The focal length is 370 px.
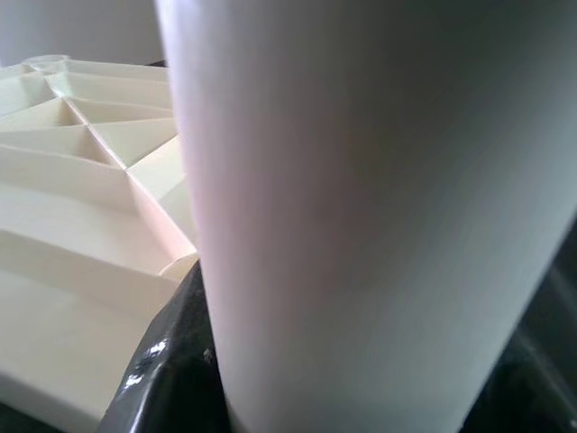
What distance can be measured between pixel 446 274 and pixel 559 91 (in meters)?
0.025

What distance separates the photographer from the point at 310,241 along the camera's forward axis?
0.157 feet

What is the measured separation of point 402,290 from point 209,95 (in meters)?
0.036

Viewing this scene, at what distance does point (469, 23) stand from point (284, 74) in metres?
0.019

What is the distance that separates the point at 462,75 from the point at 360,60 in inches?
0.42

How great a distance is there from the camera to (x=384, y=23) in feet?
0.117

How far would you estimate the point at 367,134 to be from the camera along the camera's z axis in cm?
4.0

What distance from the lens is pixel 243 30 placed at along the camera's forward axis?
1.59 inches

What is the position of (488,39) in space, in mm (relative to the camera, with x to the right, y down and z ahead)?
(20, -17, 37)

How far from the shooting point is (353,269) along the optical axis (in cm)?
4.8

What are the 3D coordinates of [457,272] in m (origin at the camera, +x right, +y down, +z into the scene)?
(0.023, 0.008, 0.049)

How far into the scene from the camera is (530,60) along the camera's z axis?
0.038 metres

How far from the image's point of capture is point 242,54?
0.042 metres

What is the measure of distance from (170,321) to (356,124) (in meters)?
0.046

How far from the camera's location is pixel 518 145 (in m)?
0.042

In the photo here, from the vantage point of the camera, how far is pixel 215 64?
0.145ft

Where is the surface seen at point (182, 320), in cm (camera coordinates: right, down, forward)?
(-1.8, 1.9, 6.2)

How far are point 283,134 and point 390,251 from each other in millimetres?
20
